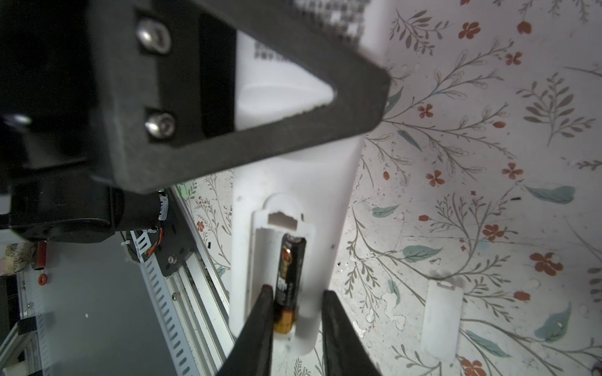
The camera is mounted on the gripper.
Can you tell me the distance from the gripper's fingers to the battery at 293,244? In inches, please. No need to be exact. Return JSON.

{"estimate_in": 1}

